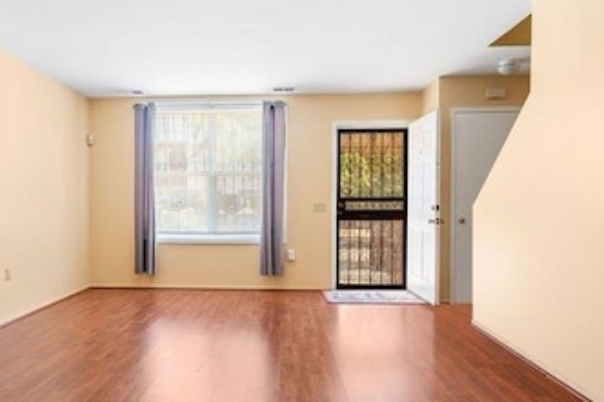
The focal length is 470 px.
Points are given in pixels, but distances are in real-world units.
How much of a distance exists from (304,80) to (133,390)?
373cm

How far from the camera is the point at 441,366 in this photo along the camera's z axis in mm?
3212

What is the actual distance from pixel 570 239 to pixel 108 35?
3.53 metres

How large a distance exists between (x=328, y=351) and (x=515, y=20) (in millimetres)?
2836

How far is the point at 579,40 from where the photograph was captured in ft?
9.48

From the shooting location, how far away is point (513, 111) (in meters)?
5.28

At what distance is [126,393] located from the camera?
8.29 ft

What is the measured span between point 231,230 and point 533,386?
3.83m

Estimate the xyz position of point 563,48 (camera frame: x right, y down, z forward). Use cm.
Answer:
(154, -92, 305)

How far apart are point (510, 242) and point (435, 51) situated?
1.84 meters

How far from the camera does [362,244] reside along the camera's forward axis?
611 centimetres

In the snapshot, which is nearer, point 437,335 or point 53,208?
point 437,335

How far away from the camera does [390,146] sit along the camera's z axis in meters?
6.07

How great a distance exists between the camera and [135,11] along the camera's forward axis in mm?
3191

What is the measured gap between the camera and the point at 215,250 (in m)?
5.81

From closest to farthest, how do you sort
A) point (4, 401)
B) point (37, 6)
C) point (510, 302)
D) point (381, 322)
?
point (4, 401) → point (37, 6) → point (510, 302) → point (381, 322)

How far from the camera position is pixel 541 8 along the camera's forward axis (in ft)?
10.8

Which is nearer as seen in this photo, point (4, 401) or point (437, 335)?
point (4, 401)

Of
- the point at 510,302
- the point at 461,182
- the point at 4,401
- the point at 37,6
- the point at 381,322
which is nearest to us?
the point at 4,401

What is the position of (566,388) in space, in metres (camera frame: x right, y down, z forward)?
(1.50, 1.08, 2.89)

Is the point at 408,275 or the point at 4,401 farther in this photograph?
the point at 408,275

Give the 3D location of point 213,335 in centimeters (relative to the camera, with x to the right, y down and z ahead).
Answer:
(-75, 111, 375)

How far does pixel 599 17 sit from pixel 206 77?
11.3 ft
